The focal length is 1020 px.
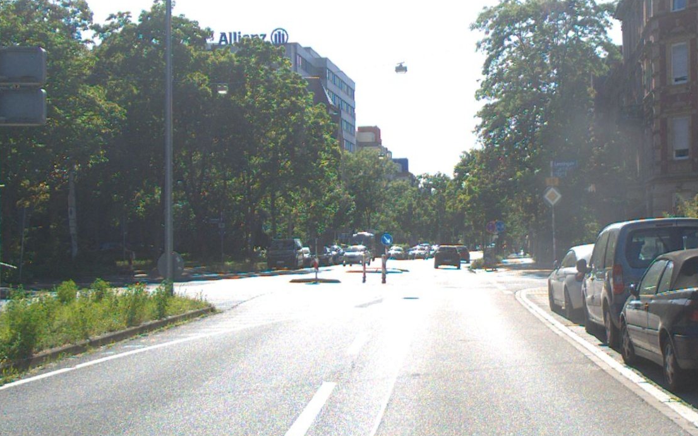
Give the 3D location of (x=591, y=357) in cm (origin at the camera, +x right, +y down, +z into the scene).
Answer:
(333, 183, 1378)

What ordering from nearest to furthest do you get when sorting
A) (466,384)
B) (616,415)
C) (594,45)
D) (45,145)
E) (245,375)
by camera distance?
1. (616,415)
2. (466,384)
3. (245,375)
4. (45,145)
5. (594,45)

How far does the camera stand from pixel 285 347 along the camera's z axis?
15.1 meters

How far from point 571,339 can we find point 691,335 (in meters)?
6.36

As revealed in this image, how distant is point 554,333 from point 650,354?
5597 millimetres

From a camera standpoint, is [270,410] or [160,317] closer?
[270,410]

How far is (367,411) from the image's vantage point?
9.38 m

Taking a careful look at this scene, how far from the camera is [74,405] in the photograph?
9673 mm

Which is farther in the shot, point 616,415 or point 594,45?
point 594,45

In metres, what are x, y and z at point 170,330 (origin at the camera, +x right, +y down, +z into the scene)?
(-3.06, 1.84, 17.88)

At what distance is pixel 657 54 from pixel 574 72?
17873 mm

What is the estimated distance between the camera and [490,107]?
2947 inches

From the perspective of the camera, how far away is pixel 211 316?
69.2 ft

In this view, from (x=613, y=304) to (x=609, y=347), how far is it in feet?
2.36

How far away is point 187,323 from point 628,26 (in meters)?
50.4

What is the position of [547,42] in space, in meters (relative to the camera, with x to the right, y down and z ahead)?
(13.81, -11.63, 70.14)

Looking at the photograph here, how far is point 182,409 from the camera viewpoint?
31.3 feet

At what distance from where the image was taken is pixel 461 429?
8.50 meters

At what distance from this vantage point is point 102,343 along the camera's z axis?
48.5ft

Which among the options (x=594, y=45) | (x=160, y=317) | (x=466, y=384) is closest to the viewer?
(x=466, y=384)

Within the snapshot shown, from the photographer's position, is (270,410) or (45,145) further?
(45,145)

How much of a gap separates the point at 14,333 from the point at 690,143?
42091mm

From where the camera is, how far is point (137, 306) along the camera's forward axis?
1757 cm
